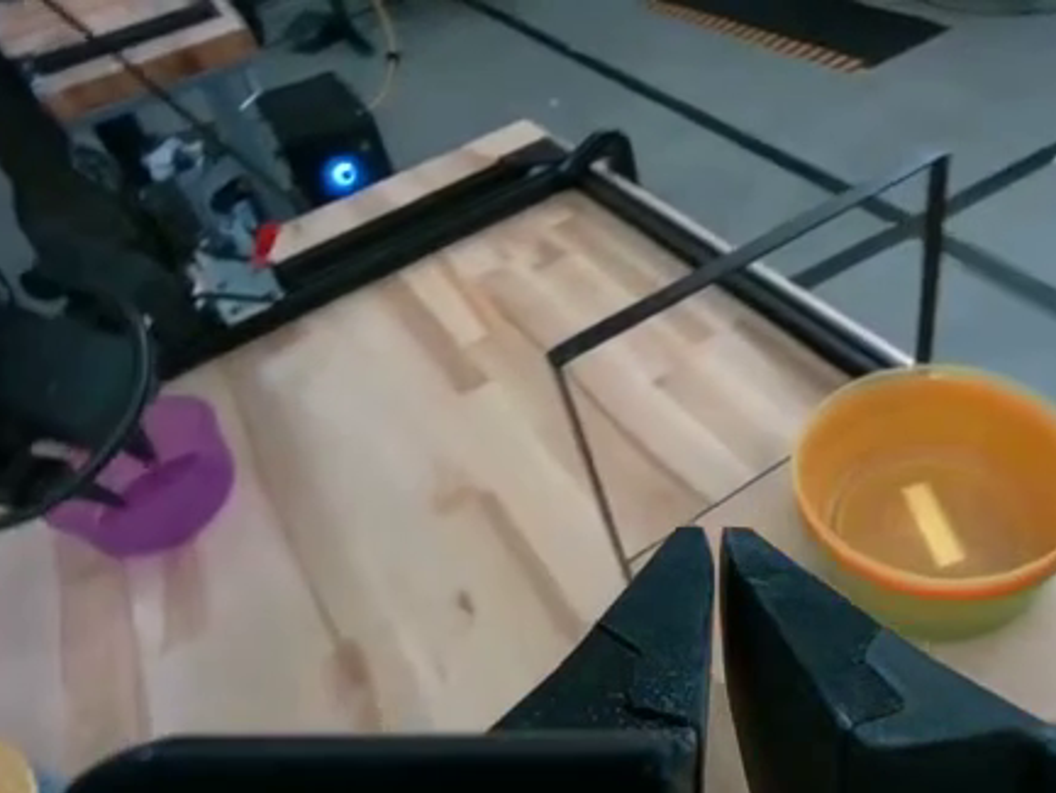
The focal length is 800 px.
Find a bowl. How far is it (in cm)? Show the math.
Position in the image: (940, 462)
Endpoints: (829, 399), (1045, 581)
Size in pixels = sqrt((1045 - 829)^2 + (581 - 399)^2) = 282 px
True size ≈ 11.8 cm
Distance = focal length * true size / size in pixels = 800 * 11.8 / 282 = 33.5 cm
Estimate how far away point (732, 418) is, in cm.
51.2
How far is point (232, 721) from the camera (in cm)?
41.9
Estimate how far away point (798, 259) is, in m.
2.061
